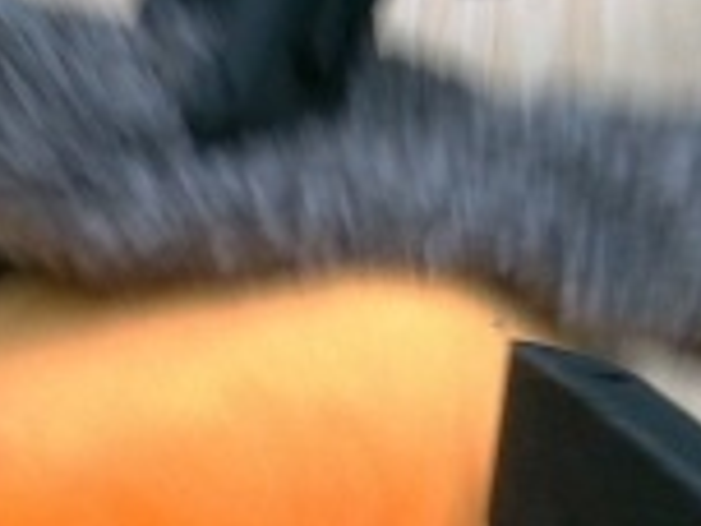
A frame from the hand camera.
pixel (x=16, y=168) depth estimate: 12.8 centimetres
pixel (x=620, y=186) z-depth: 15.8 centimetres
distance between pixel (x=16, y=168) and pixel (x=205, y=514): 5.2 centimetres
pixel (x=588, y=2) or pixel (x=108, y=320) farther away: Pixel (x=588, y=2)
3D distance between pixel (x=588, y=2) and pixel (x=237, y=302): 29.1 centimetres
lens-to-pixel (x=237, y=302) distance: 13.5 centimetres
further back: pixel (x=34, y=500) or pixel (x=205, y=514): Pixel (x=205, y=514)
